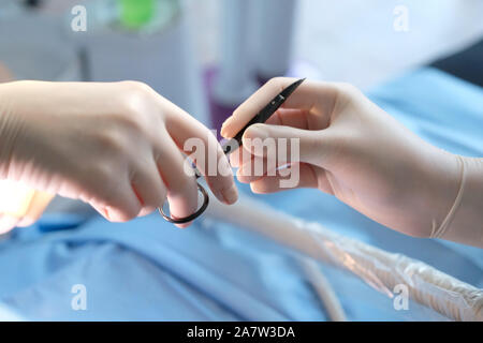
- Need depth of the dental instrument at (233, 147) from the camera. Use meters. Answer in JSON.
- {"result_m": 0.476}
